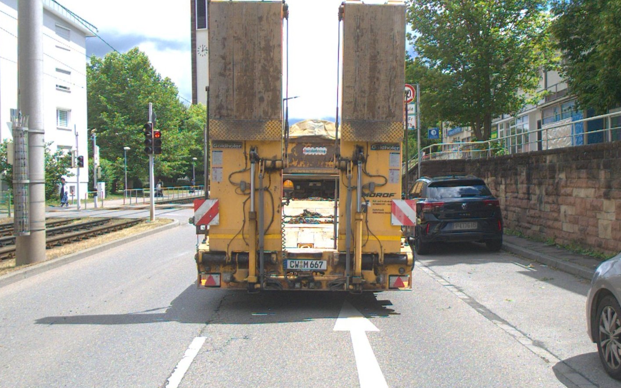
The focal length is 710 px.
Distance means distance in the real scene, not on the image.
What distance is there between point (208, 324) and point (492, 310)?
327 cm

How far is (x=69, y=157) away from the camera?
4510 cm

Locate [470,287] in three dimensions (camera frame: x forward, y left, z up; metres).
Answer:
(10.39, -2.34, -1.30)

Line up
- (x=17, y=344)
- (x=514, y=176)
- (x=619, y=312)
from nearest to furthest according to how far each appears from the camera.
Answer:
(x=619, y=312), (x=17, y=344), (x=514, y=176)

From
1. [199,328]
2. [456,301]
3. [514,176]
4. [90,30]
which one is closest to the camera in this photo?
[199,328]

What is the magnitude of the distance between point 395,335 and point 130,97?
60.4m

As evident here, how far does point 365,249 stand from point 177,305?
2429 millimetres

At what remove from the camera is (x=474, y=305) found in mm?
8846

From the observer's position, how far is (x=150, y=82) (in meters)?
68.5

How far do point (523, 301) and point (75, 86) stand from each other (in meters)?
49.3

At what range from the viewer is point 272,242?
824cm

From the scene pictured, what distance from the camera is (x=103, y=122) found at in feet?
225

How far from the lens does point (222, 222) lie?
832 cm

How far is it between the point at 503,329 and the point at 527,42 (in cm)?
1891

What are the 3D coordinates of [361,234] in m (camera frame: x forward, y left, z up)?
(8.12, -0.58, -0.44)

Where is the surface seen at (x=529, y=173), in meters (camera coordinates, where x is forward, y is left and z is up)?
(15.89, -4.91, 0.45)

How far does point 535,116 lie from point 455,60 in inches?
560

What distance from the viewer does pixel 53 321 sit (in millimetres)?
7803

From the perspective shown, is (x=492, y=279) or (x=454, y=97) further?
(x=454, y=97)

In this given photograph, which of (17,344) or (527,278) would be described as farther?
(527,278)

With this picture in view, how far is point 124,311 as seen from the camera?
842 centimetres

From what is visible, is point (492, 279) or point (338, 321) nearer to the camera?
point (338, 321)

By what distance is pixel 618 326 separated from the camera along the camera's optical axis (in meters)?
5.58
